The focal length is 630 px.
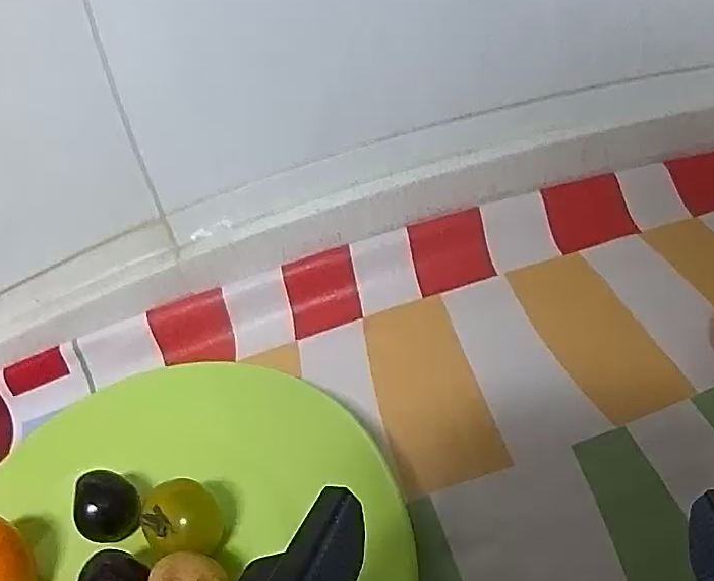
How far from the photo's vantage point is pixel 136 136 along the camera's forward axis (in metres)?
0.28

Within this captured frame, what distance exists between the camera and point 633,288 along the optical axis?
256 mm

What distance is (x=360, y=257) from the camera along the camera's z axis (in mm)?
305

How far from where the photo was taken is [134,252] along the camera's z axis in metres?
0.31

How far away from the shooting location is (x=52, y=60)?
0.25m

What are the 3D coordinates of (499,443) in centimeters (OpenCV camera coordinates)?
(4.9, 5.3, 21.0)

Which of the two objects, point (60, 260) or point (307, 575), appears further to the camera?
point (60, 260)

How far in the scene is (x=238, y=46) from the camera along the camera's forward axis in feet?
0.88

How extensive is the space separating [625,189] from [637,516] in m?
0.19

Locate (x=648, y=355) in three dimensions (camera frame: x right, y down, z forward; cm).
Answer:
(11.1, 2.5, 22.1)

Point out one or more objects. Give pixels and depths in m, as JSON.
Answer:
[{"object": "lime green plate", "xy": [290, 420], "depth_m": 0.224}]

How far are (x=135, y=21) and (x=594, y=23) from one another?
0.22m

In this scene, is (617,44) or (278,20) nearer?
(278,20)

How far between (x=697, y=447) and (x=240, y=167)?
0.23m

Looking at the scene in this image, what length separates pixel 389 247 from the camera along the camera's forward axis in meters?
0.30

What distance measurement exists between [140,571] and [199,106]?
0.20 metres

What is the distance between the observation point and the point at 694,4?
281 millimetres

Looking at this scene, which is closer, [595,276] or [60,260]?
[595,276]
